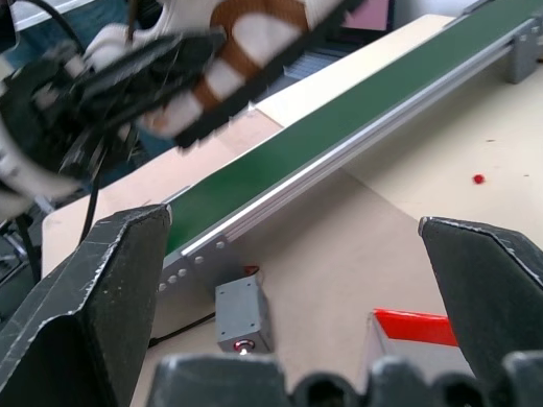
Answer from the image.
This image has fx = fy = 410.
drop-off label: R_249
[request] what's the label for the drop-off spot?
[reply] R_249
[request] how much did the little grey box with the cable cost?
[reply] i can't tell its price from a photo.
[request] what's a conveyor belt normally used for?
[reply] moving items along from place to place
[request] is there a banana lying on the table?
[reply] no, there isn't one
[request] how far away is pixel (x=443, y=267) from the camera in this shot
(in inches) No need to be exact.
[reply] 4 in.
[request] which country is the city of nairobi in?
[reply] kenya
